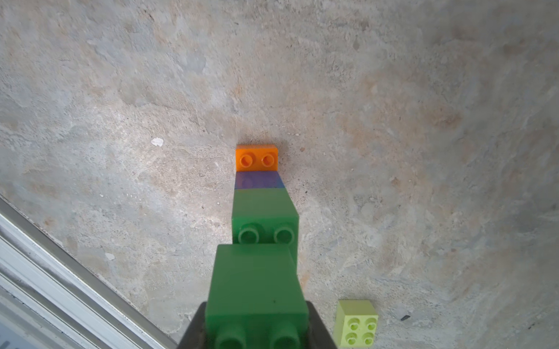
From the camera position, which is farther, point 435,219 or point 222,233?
point 435,219

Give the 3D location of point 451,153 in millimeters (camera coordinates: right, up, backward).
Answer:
(146, 17, -226)

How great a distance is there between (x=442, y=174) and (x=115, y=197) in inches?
11.18

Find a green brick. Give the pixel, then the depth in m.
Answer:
(256, 293), 0.080 m

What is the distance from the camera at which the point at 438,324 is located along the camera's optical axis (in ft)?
0.913

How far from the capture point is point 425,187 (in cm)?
23.2

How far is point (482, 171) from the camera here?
0.235m

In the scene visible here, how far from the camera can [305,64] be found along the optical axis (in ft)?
0.622

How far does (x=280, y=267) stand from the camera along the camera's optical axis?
0.094 meters

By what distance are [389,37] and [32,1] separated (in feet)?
0.849

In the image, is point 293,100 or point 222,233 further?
point 222,233

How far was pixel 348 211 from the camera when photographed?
22.8 cm

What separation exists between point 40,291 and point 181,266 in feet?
0.432

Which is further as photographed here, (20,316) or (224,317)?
(20,316)

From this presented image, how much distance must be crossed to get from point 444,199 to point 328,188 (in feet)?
0.353

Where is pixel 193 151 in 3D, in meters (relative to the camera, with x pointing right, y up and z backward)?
(-0.071, 0.017, -0.195)

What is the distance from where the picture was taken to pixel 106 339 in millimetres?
228

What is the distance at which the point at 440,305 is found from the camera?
0.271 m
